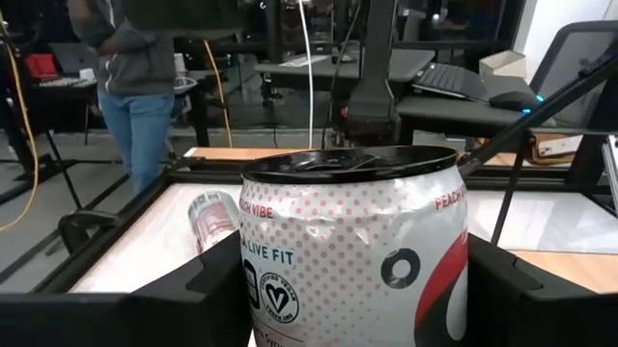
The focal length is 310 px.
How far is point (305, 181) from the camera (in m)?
0.06
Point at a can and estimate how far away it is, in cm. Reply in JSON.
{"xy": [354, 217], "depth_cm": 5.9}
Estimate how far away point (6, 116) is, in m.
2.06
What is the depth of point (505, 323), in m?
0.07
